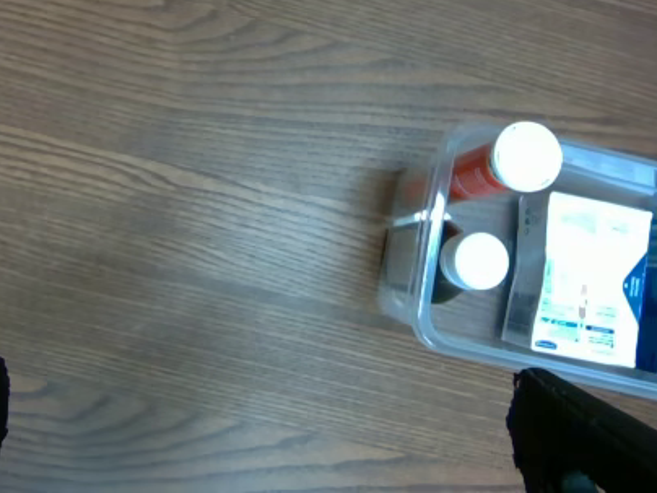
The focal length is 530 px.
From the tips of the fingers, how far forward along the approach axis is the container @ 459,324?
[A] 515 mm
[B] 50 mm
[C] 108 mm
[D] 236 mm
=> [D]
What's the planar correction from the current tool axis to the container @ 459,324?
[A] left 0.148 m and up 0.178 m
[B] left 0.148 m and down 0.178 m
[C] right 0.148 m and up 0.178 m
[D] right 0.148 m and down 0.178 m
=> [D]
